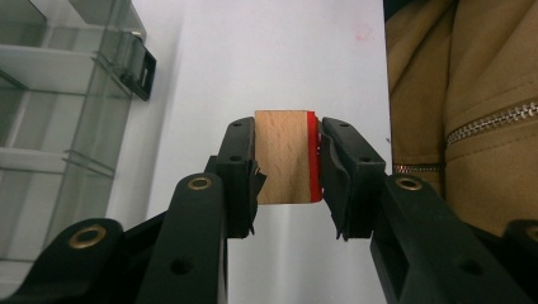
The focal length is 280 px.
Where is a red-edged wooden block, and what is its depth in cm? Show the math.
Location: (286, 155)
Edges: (287, 111), (290, 203)
Size in the image = sqrt((290 - 287)^2 + (203 - 111)^2) = 92 px
Actual size ≈ 3.2 cm
Depth = focal length * actual size / size in the image = 280 * 3.2 / 92 = 9.7 cm
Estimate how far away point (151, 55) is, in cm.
16.1
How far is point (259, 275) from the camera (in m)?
0.140
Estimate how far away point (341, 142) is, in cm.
8.4
